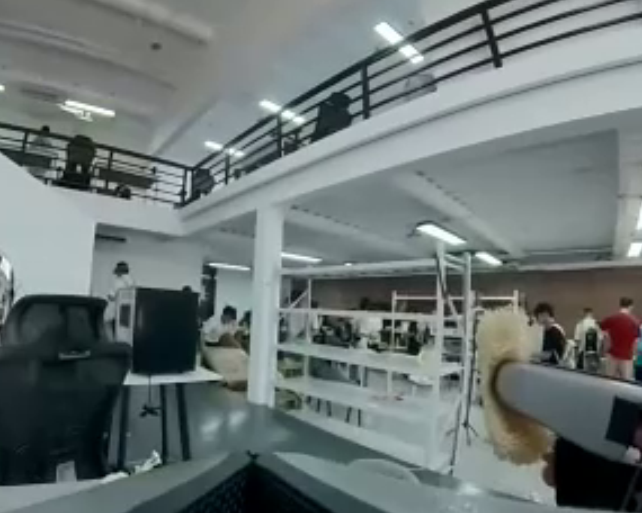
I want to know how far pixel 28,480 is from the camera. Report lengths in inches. 25.0 in
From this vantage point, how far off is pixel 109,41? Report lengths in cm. 457.1 cm
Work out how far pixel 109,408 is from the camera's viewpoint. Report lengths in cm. 91.8 cm
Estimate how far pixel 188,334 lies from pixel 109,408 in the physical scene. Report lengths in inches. 33.6 in
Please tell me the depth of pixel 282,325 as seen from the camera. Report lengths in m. 3.964 m
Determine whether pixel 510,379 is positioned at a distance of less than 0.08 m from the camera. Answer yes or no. No
